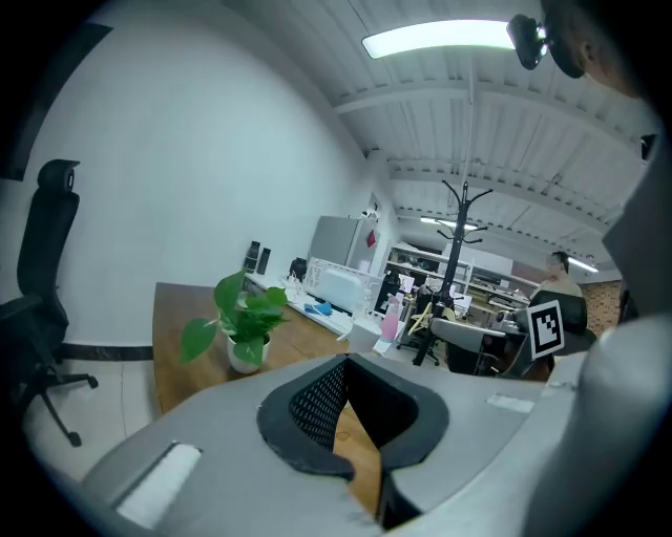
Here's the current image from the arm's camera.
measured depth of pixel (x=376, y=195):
8 feet
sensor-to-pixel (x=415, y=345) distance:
8 feet
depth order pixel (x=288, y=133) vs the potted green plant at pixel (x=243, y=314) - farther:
pixel (x=288, y=133)
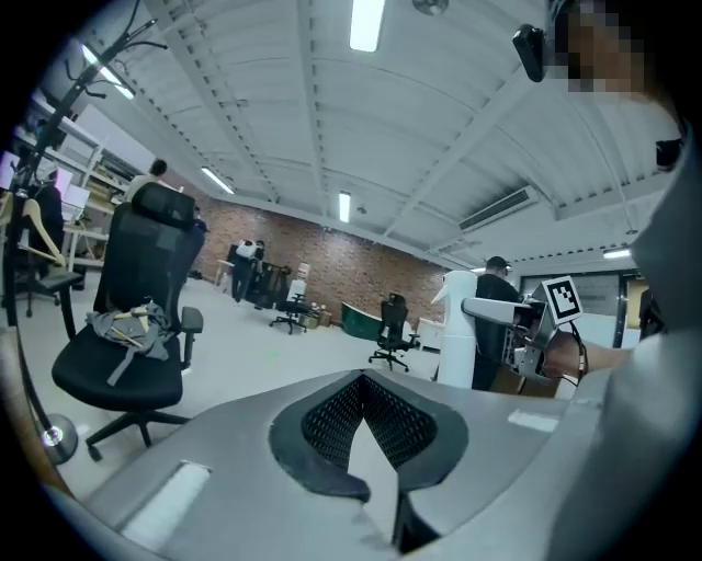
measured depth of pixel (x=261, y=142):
7 feet
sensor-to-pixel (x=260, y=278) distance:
12 feet
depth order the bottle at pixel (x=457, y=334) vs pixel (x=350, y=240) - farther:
pixel (x=350, y=240)
